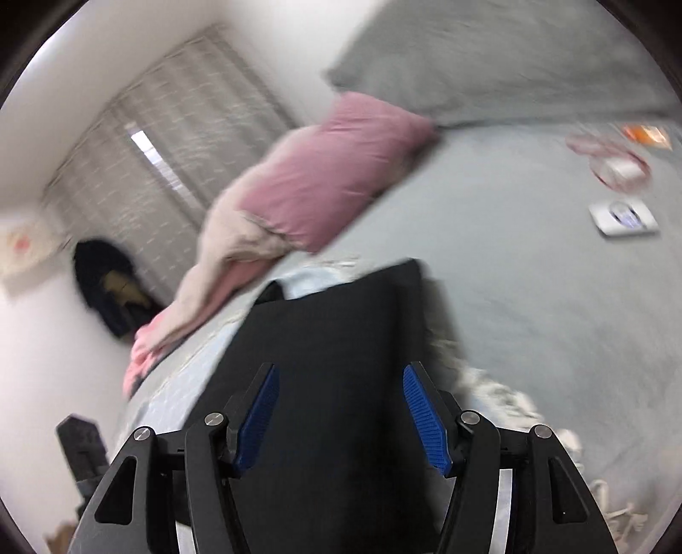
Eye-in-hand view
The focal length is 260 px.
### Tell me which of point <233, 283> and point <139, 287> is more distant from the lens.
Point <139, 287>

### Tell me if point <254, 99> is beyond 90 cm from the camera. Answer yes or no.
Yes

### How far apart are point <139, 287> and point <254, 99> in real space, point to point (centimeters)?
195.3 cm

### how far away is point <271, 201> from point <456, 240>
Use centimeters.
57.3 cm

